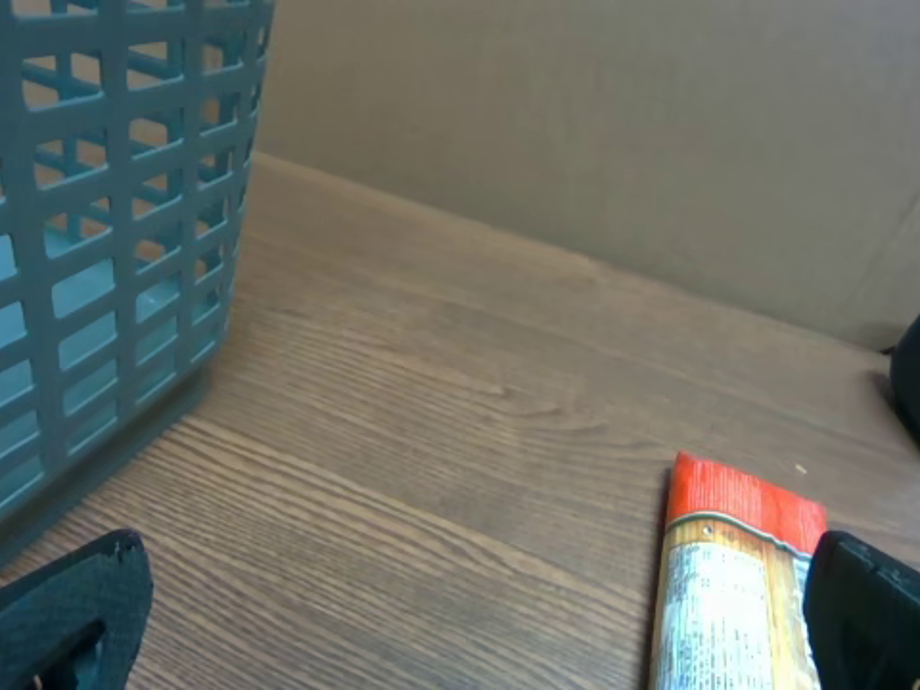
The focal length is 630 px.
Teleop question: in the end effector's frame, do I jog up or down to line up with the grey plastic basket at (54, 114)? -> up
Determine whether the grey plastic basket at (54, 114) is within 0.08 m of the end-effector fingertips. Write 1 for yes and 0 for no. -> 0
